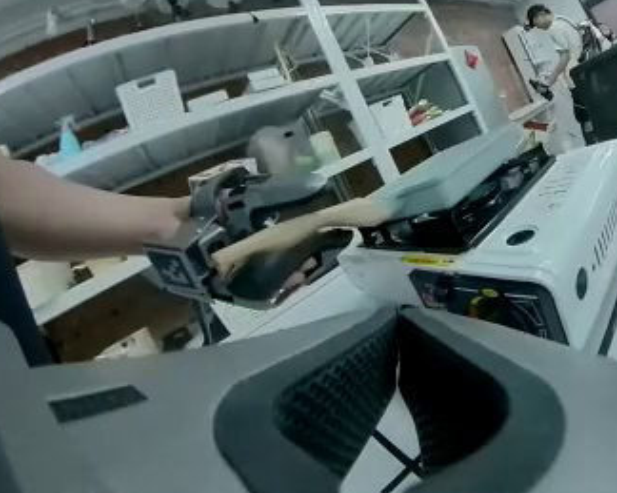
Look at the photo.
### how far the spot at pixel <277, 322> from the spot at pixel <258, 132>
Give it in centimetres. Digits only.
100

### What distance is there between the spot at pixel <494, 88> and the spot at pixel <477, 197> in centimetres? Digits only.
234

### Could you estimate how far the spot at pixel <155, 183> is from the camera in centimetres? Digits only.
166

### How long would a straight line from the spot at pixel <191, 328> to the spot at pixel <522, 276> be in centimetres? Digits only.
150

